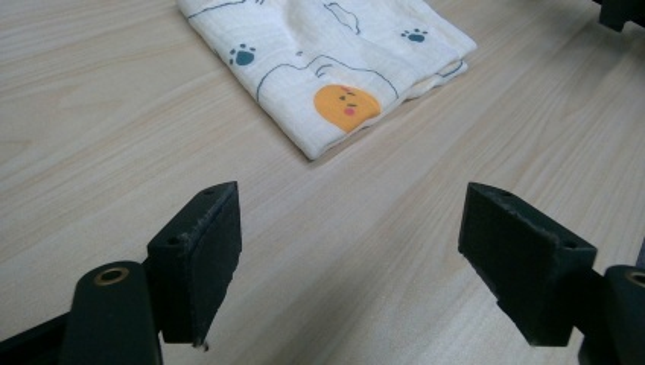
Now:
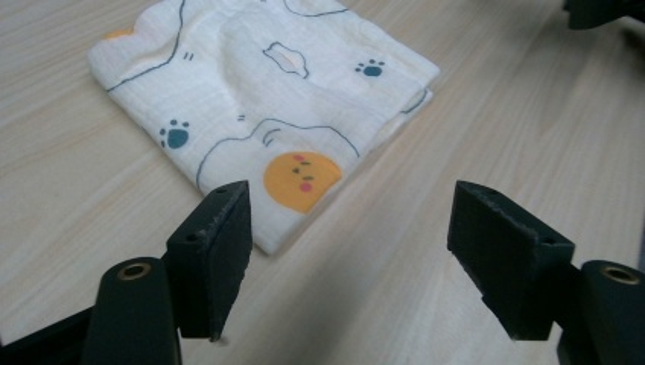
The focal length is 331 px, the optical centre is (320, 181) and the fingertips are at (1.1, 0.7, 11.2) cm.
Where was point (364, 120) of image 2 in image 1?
[405, 69]
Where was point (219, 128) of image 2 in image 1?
[281, 56]
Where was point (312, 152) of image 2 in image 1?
[357, 88]
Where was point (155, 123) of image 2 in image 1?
[227, 45]
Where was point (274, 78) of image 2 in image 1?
[331, 26]
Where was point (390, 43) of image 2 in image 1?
[434, 17]
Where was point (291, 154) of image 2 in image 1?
[339, 86]
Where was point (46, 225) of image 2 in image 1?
[127, 108]
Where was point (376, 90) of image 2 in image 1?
[418, 53]
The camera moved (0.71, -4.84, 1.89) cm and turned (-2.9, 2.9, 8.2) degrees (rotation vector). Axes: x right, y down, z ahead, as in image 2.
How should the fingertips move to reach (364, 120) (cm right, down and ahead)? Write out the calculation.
In image 1: (405, 69)
Lens distortion: small
Without the rotation = (405, 69) rotated by (2.9, -2.9, -8.2) degrees = (371, 41)
Disparity in y = 41 − 120 = -79 px
Pixels from centre = 41 − 181 = -140 px
Depth = (focal length × move down − pixels from centre × move ahead) ÷ disparity = (331 × (-4.84) − (-140) × 1.89) ÷ (-79) = (-1602.04 − (-264.6)) ÷ (-79) = -1337.44 ÷ (-79) = 16.9 cm
Right of the camera = (x − centre x) × depth ÷ focal length = (364 − 320) × 16.9 ÷ 331 = 2.2 cm
Down from the camera = (y − centre y) × depth ÷ focal length = (120 − 181) × 16.9 ÷ 331 = -3.1 cm
Offset = (right, down, depth) − fingertips = (2.2, -3.1, 16.9) − (1.1, 0.7, 11.2) = (1.1, -3.8, 5.7) cm
Between the fingers? no
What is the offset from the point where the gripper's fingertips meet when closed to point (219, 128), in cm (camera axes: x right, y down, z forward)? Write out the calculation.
In image 1: (281, 56)
Lens distortion: small
Without the rotation = (281, 56) rotated by (2.9, -2.9, -8.2) degrees = (244, 44)
Disparity in y = 44 − 128 = -84 px
Pixels from centre = 44 − 181 = -137 px
Depth = (focal length × move down − pixels from centre × move ahead) ÷ disparity = (331 × (-4.84) − (-137) × 1.89) ÷ (-84) = (-1602.04 − (-258.93)) ÷ (-84) = -1343.11 ÷ (-84) = 16.0 cm
Right of the camera = (x − centre x) × depth ÷ focal length = (219 − 320) × 16.0 ÷ 331 = -4.9 cm
Down from the camera = (y − centre y) × depth ÷ focal length = (128 − 181) × 16.0 ÷ 331 = -2.6 cm
Offset = (right, down, depth) − fingertips = (-4.9, -2.6, 16.0) − (1.1, 0.7, 11.2) = (-6.0, -3.3, 4.8) cm
Between the fingers? no
